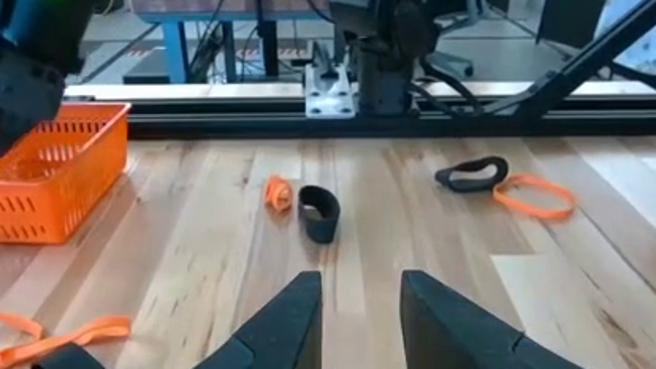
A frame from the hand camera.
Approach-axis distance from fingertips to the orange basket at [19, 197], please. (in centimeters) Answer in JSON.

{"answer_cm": 21.8}

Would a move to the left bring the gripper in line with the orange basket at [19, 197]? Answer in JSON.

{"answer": true}

